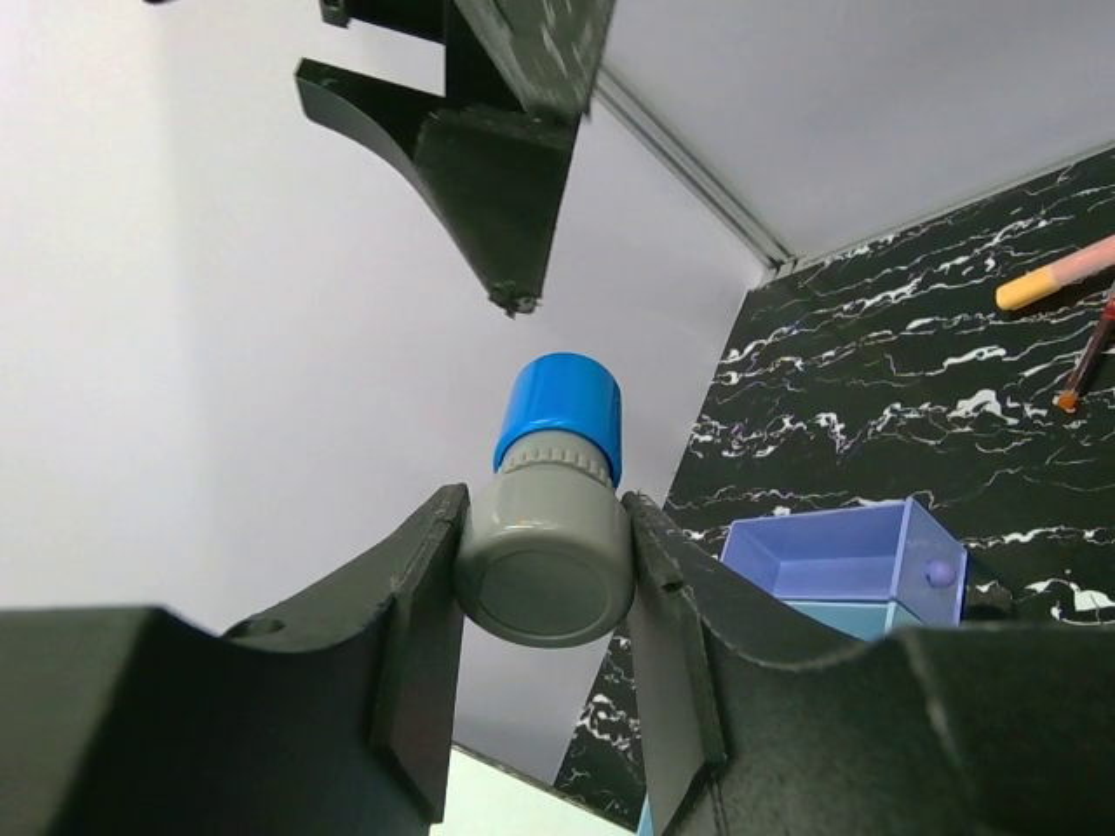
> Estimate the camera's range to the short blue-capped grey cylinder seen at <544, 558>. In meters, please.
about 0.114 meters
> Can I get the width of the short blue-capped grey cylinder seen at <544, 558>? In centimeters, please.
about 2.6 centimeters
